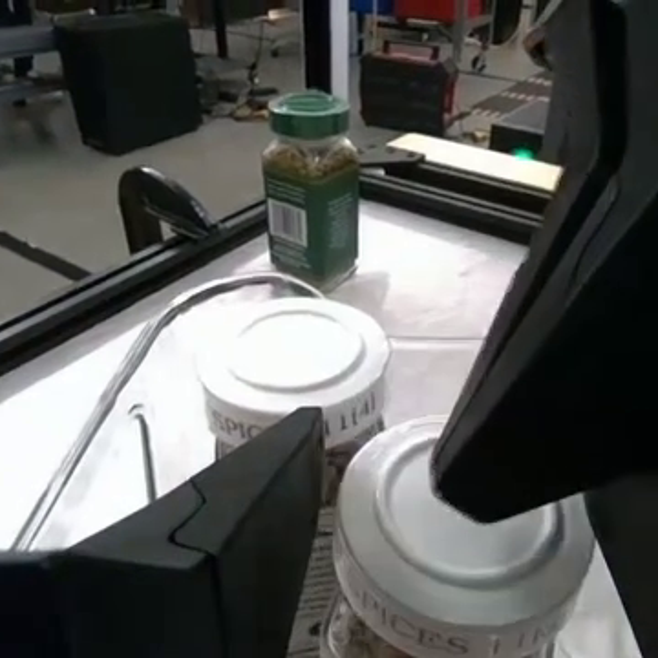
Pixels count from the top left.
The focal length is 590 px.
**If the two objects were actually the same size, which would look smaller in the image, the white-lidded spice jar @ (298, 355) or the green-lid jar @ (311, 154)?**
The green-lid jar

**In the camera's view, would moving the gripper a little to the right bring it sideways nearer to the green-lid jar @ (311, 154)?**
No

